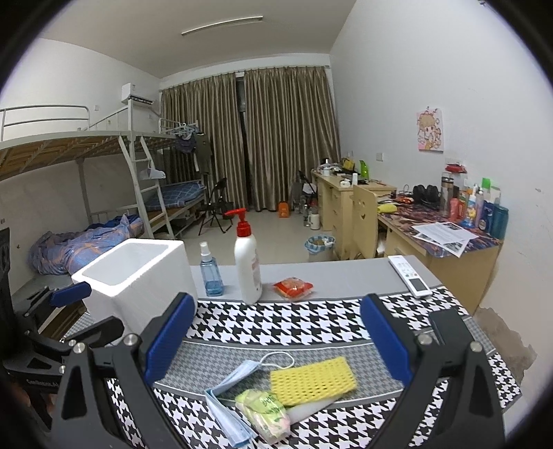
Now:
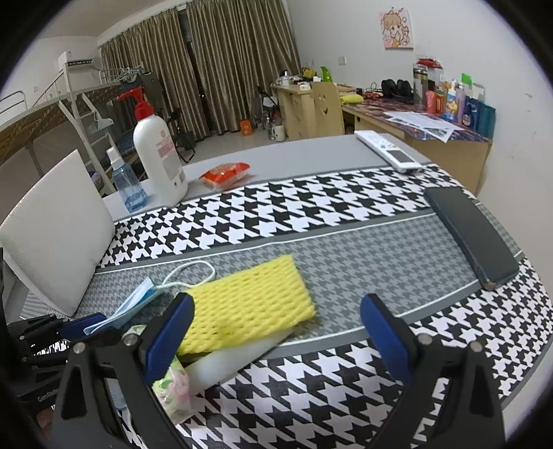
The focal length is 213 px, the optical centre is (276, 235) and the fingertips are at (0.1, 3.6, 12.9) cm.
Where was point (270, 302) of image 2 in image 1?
[335, 381]
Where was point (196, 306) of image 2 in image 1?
[289, 380]
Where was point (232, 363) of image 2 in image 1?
[310, 410]
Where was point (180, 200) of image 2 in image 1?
[257, 300]
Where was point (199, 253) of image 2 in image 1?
[281, 347]
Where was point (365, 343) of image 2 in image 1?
[378, 403]
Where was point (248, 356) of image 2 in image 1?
[318, 407]
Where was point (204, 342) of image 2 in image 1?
[297, 398]
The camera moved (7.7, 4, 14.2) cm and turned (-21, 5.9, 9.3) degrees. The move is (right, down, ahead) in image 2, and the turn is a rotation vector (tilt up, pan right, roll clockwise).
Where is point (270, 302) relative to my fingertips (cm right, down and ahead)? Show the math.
Match in image 1: (335, 381)
Lens distortion: too large to triangulate
Depth: about 13.5 cm
Right of the camera: about -0.4 cm
Down from the camera: about 4.4 cm
Offset = (right, down, depth) - fingertips = (-0.4, 4.4, 13.5) - (0.1, 3.6, 12.9) = (-0.5, 0.8, 0.6) cm
If I closed now, would that point be between the fingertips? yes
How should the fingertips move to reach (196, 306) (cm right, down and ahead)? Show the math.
Match in image 1: (289, 380)
Lens distortion: too large to triangulate
Depth: about 15.4 cm
Right of the camera: about -6.4 cm
Down from the camera: about 5.7 cm
Offset = (right, down, depth) - fingertips = (-6.4, 5.7, 15.4) - (0.1, 3.6, 12.9) = (-6.5, 2.1, 2.5) cm
If I closed now, would that point be between the fingertips? no
